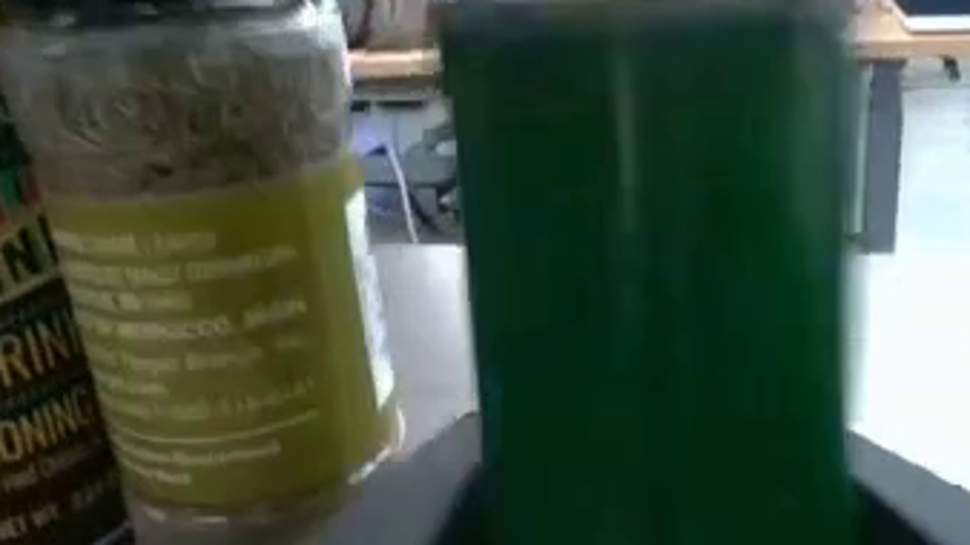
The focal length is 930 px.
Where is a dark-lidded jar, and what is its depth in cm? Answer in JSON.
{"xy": [167, 47], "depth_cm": 11.4}
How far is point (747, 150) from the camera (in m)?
0.06
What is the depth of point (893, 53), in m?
1.46
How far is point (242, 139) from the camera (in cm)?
12.1
